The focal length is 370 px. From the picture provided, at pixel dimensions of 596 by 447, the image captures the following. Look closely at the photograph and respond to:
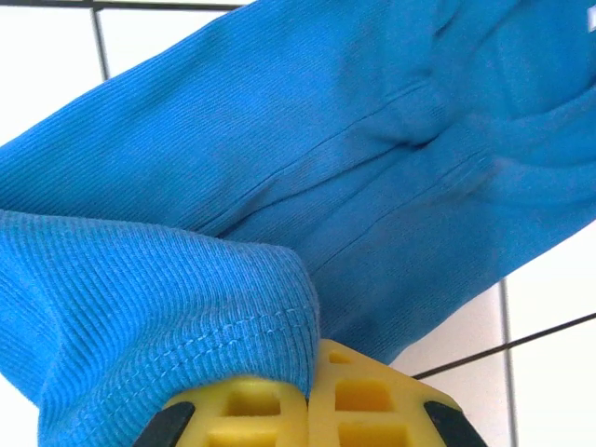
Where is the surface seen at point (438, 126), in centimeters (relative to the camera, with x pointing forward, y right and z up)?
(18.3, 7.0, 5.1)

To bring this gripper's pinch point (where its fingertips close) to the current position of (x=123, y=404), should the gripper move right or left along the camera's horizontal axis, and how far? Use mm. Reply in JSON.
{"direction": "left", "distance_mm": 36}

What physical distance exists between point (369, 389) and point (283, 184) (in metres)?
0.112

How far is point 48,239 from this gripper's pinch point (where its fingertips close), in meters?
0.073

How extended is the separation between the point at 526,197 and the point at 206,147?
177mm

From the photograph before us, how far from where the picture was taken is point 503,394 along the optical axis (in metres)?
0.230

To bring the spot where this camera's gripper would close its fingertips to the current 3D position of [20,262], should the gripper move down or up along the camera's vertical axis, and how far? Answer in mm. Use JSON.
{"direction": "up", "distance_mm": 26}

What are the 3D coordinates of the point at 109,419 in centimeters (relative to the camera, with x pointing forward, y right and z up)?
(7.1, -3.7, -3.7)

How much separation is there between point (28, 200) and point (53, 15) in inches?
2.92

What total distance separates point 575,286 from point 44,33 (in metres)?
0.325

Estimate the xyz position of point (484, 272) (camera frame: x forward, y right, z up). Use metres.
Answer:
(0.203, 0.104, -0.025)

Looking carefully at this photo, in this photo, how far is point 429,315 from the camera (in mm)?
195

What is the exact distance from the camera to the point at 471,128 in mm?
193

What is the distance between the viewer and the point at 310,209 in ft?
0.574

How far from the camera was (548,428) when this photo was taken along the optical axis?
245 millimetres

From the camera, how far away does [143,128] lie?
146 mm

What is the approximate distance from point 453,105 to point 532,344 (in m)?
0.162

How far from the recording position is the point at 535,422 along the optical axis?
24.1cm

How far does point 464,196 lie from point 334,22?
0.111 meters

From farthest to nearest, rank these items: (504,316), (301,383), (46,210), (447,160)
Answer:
1. (504,316)
2. (447,160)
3. (46,210)
4. (301,383)

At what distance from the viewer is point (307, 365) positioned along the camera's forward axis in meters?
0.073

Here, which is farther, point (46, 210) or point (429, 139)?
point (429, 139)

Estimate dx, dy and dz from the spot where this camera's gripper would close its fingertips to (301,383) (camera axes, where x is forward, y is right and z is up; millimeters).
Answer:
(-24, -1, 5)

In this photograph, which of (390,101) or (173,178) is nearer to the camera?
(173,178)

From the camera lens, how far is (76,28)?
0.145 metres

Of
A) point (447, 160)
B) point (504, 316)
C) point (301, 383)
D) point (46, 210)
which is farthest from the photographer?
point (504, 316)

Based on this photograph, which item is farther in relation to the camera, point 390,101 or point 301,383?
point 390,101
